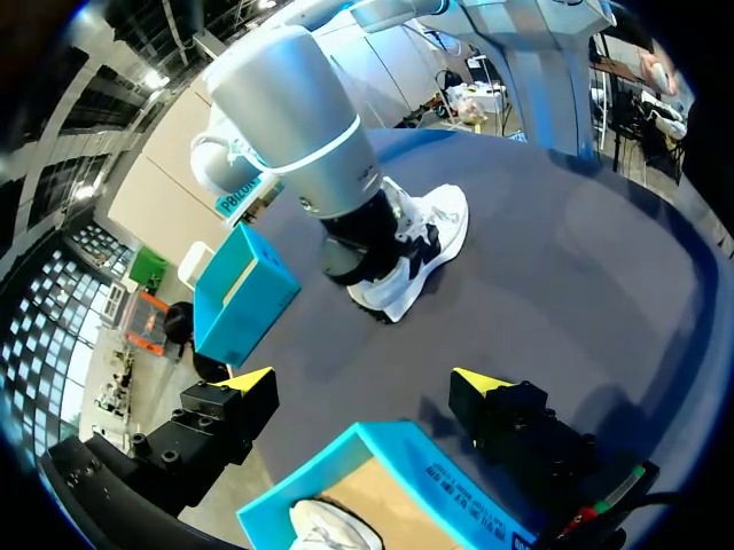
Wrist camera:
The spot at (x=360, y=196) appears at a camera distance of twenty-two centimetres.
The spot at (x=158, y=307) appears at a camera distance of two hundred seventy centimetres.
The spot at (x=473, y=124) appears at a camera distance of one hundred eighty-three centimetres.
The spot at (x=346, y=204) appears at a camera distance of twenty-two centimetres.
